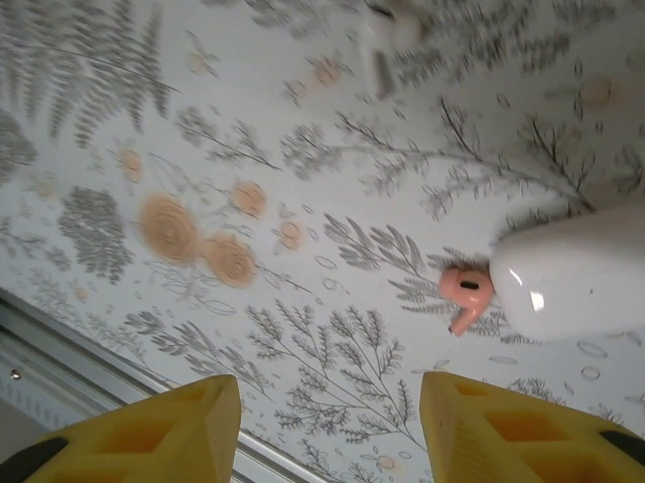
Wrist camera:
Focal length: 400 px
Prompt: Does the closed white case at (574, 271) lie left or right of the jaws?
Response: Right.

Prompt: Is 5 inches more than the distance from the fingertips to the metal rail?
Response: Nope.

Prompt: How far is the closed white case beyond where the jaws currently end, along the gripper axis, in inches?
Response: About 1.8 inches.

